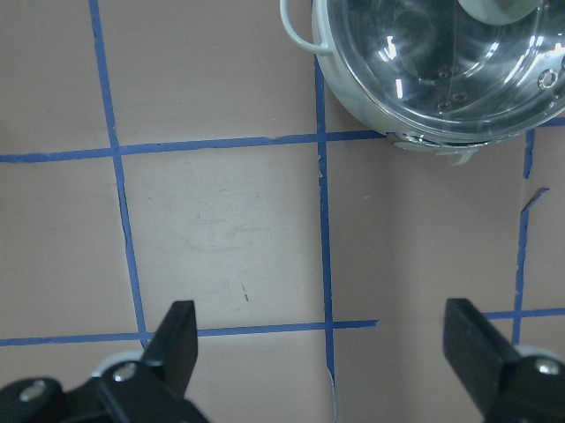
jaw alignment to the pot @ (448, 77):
Right by 14.1 centimeters, up by 11.7 centimeters.
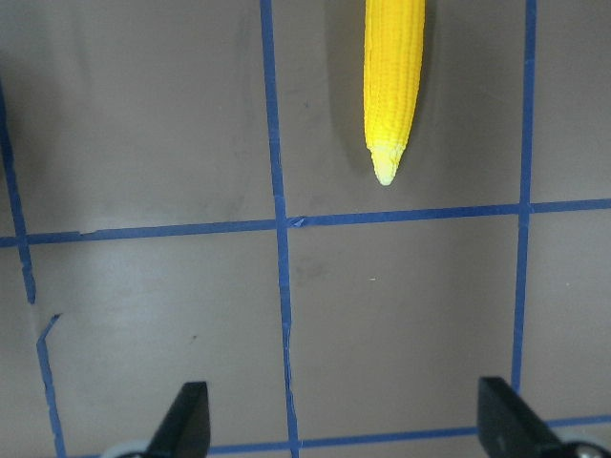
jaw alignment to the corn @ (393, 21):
Right by 5.5 centimeters, up by 20.4 centimeters.
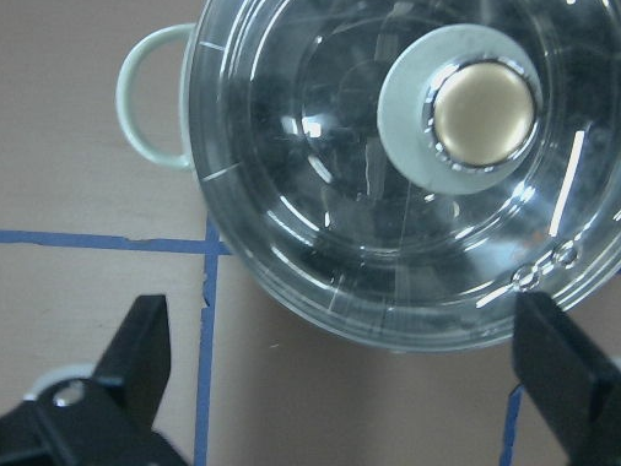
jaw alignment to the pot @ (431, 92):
Right by 3.7 centimeters, up by 5.4 centimeters.
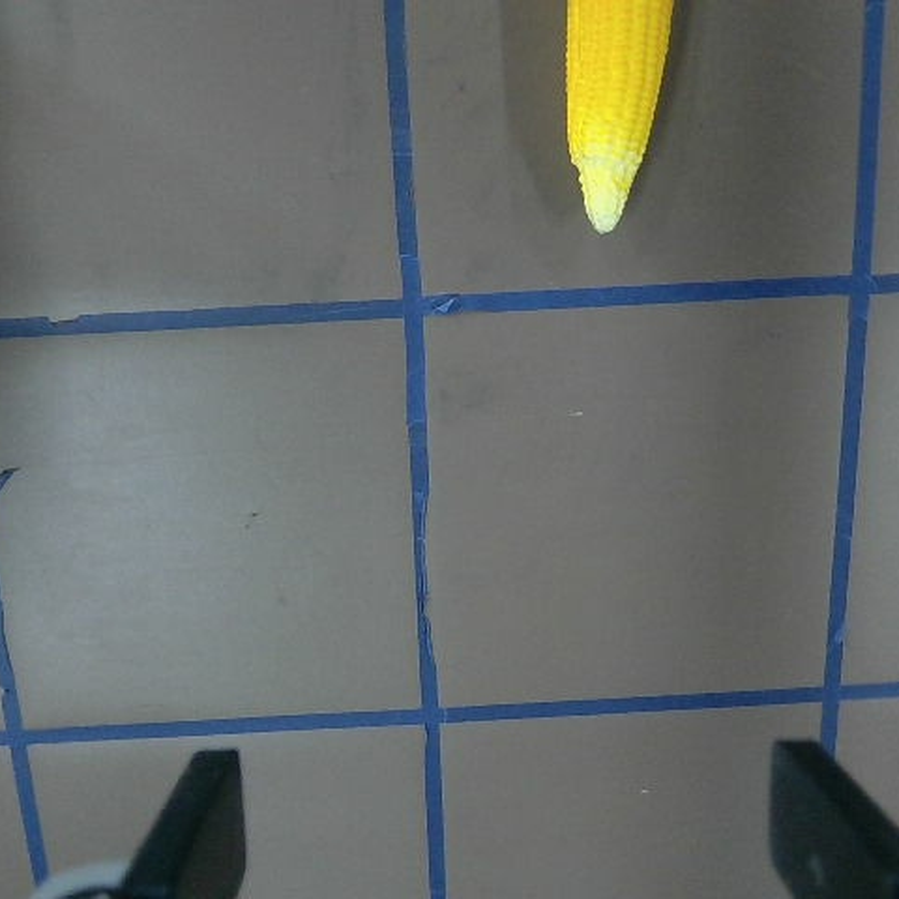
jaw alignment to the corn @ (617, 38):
Right by 6.7 centimeters, up by 21.9 centimeters.
